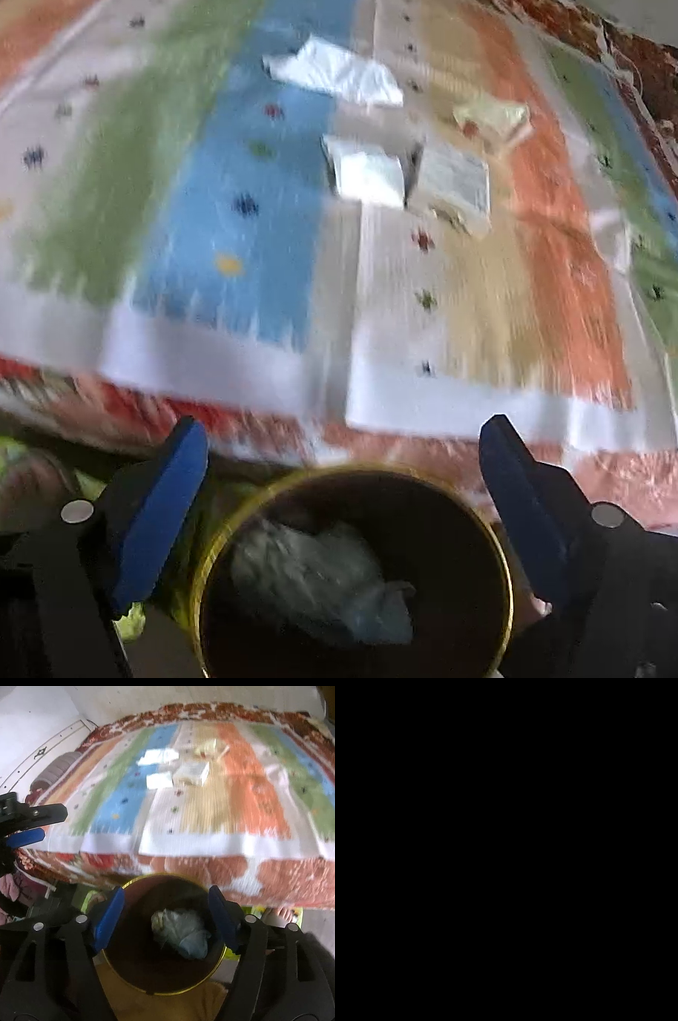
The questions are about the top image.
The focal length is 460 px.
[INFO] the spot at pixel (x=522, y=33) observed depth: 71.7 cm
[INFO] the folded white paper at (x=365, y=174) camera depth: 35.1 cm
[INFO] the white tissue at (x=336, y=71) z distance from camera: 41.2 cm
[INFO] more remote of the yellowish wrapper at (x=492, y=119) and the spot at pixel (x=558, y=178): The spot at pixel (x=558, y=178)
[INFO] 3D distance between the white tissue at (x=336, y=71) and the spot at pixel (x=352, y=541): 50.8 cm
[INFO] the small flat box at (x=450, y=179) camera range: 37.6 cm
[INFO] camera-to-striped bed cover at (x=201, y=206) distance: 31.5 cm
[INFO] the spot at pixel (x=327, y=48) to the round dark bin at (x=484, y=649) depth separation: 10.5 cm
